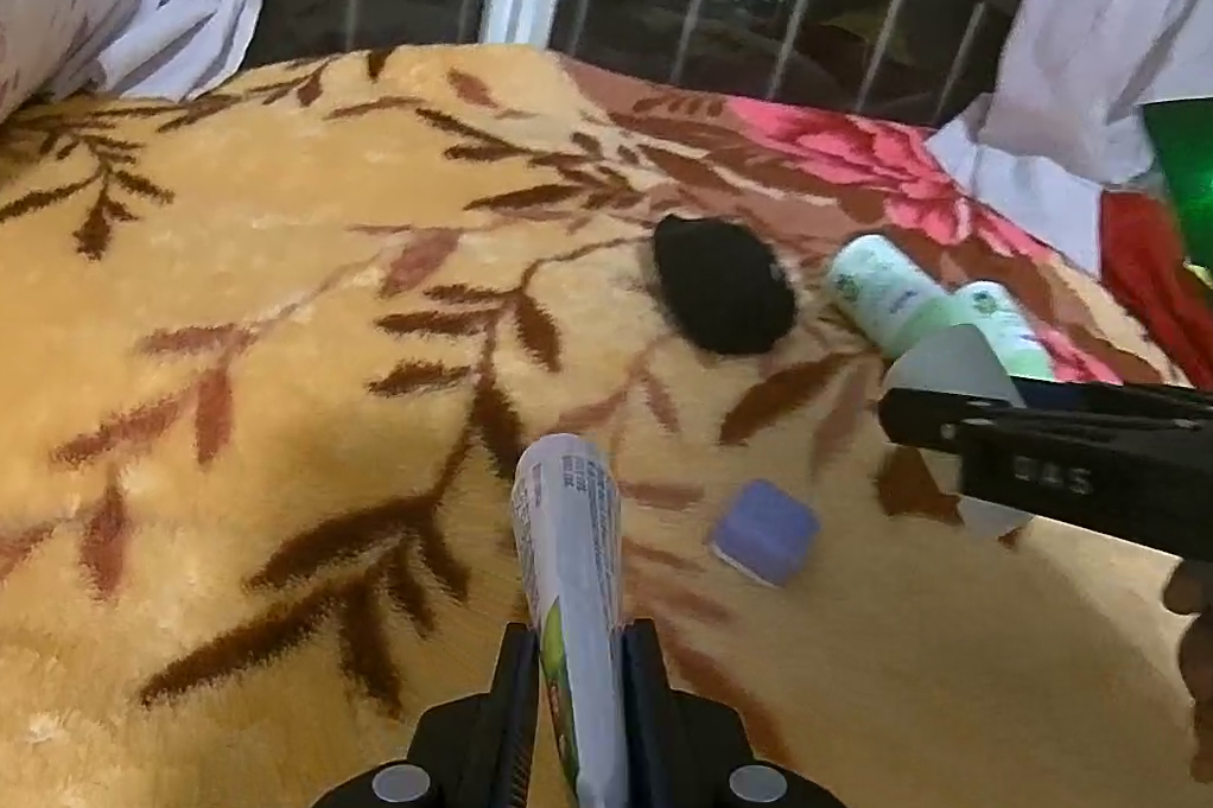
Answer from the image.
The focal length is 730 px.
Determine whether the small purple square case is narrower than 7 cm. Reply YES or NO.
YES

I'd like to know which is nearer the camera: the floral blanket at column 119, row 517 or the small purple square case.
floral blanket

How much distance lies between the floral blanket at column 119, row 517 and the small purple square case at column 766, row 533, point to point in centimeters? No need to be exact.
20

